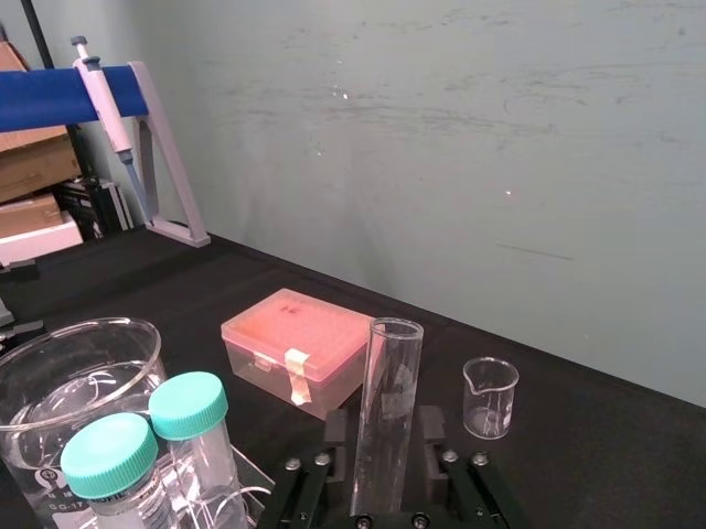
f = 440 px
Prompt: Estimate how far the tube at [388, 419] lies from pixel [253, 292] in the physical scene.
Response: 42.8 cm

Prompt: What is the depth value of pixel [366, 301]?
Response: 52.0 cm

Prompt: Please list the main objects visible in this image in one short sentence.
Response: The image shows a pipette on a stand, a pink-lidded plastic box, two bottles with teal caps, a large beaker, a small beaker, a tall clear cylinder, a black gripper and some boxes.

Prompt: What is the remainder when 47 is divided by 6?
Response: The remainder is 5.

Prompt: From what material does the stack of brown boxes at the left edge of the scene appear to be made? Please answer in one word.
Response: Cardboard

Prompt: What's the camera depth reading for pixel [253, 292]?
Response: 55.0 cm

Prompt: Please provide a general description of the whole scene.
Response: The scene shows laboratory items arranged on a black-covered table beside a scuffed, pale grey wall. Clear vessels, capped bottles and a lidded plastic box stand on the table, while a pipette rests on a stand towards the back. A black gripper is visible at the bottom edge, and boxes are stacked at the left.

Prompt: Figure out whether the tube at [388, 419] or pixel [368, 149] is nearer the camera.
Response: The tube at [388, 419]

